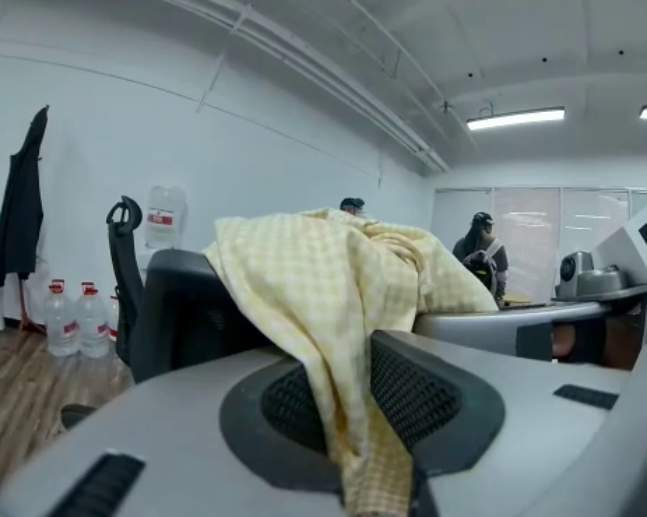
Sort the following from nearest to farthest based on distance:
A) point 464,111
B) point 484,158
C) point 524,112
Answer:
point 524,112
point 464,111
point 484,158

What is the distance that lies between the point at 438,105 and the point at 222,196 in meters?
3.19

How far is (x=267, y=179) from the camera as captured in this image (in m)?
1.89

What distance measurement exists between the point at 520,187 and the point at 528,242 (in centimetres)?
83.6

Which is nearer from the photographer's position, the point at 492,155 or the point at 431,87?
the point at 431,87

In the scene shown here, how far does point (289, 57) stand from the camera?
1.36 m

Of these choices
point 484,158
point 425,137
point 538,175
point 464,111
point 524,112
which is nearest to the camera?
point 524,112

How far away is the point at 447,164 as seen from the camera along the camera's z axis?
3105 millimetres

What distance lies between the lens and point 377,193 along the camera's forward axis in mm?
2830

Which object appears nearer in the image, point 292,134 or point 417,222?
point 292,134

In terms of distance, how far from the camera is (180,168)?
1.44m

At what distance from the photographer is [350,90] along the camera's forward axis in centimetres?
169.7

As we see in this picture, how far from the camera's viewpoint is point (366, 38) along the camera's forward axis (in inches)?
65.07

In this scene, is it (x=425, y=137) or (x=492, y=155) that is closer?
(x=492, y=155)

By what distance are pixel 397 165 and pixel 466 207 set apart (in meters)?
1.35

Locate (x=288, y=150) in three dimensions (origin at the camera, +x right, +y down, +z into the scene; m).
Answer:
(-0.373, -1.070, 1.938)

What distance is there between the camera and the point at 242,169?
173.0 centimetres

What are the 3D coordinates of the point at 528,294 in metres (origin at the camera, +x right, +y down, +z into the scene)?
(2.832, 0.614, 2.167)

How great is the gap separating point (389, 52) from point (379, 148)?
4.378 ft

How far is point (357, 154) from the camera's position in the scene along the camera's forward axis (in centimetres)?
248.8

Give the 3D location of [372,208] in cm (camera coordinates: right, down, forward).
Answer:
(67.5, -68.7, 281.2)

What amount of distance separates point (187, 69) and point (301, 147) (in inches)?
50.87

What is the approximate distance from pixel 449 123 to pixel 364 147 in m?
1.83
